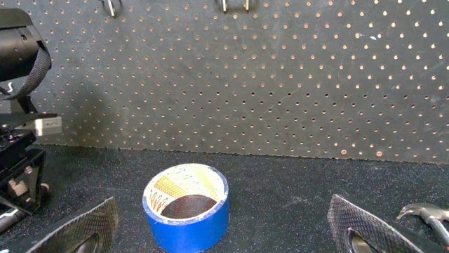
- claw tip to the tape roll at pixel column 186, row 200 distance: 214 millimeters.
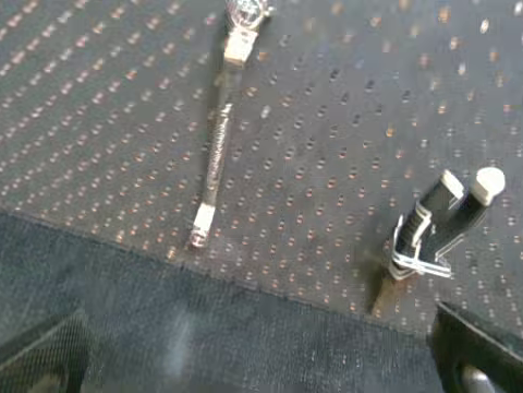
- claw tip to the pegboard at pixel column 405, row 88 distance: 206 millimeters.
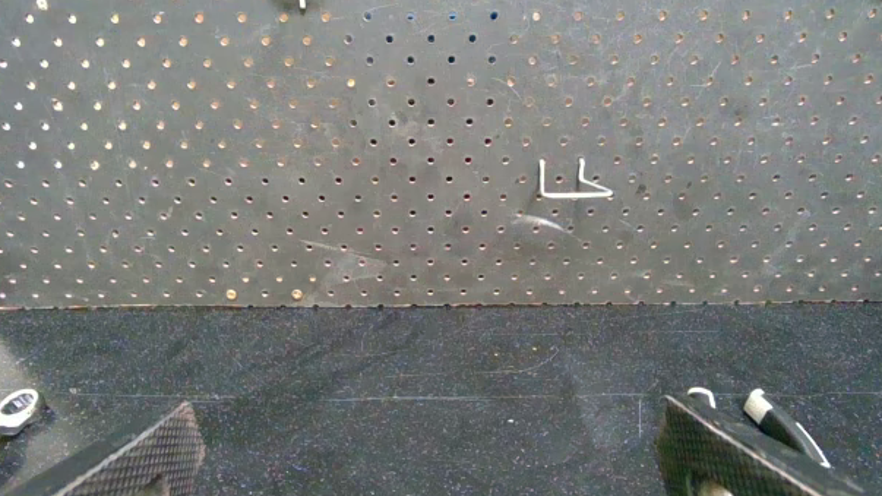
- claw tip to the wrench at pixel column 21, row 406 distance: 323 millimeters.
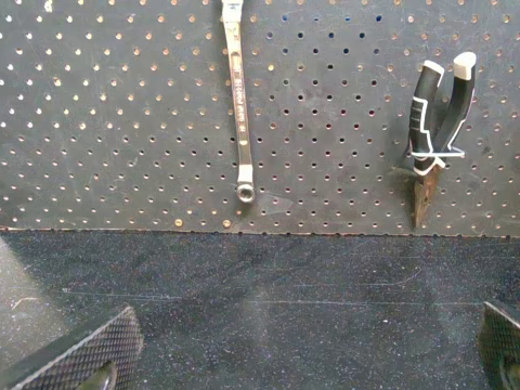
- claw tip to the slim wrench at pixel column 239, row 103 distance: 248 millimeters.
